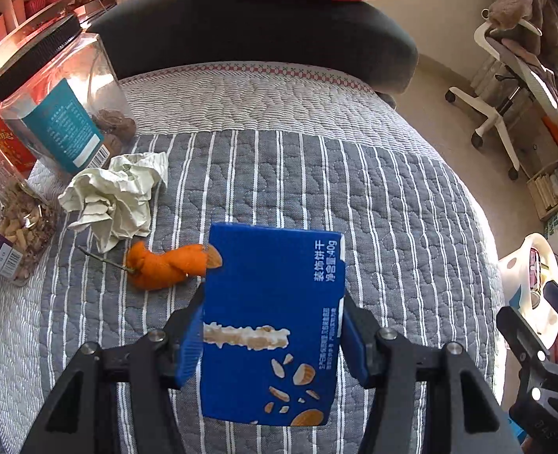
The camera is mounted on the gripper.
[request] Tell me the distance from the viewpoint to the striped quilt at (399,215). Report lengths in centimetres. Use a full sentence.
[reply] From where the picture was taken, the striped quilt at (399,215) is about 21.0 centimetres away.
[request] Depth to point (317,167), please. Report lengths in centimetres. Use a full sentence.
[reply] In this image, the depth of point (317,167) is roughly 21.5 centimetres.
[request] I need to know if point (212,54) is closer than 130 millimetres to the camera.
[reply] no
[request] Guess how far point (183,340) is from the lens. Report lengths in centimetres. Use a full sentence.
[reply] The range from the camera to point (183,340) is 7.2 centimetres.
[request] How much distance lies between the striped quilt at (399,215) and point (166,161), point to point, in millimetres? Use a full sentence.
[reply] Going straight from the striped quilt at (399,215) to point (166,161) covers 217 millimetres.
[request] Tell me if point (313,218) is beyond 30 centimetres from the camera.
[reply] no
